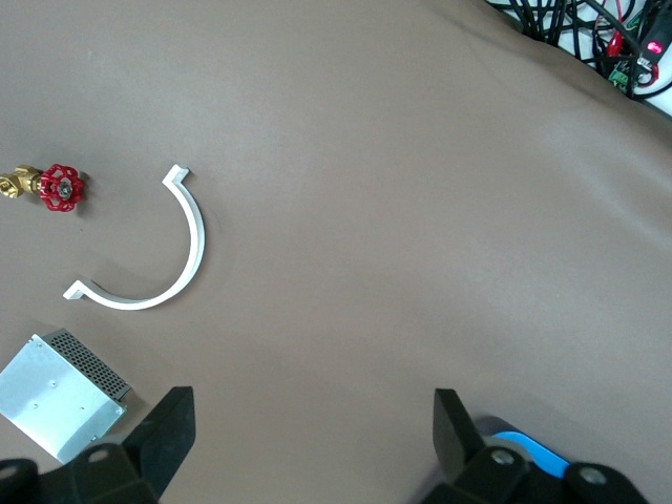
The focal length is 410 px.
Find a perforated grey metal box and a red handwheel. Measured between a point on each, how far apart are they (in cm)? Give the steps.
Perforated grey metal box: at (63, 394), depth ≈ 44.7 cm
Red handwheel: at (47, 188), depth ≈ 42.0 cm
Gap in the image plane ≈ 22.4 cm
Depth gap = 44.7 − 42.0 = 2.7 cm
Straight-line distance = √(gap in the image plane² + depth gap²) = √(22.4² + 2.7²) = 22.6 cm
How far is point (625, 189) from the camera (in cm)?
46.2
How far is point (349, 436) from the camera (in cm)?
49.1
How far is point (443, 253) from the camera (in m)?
0.47
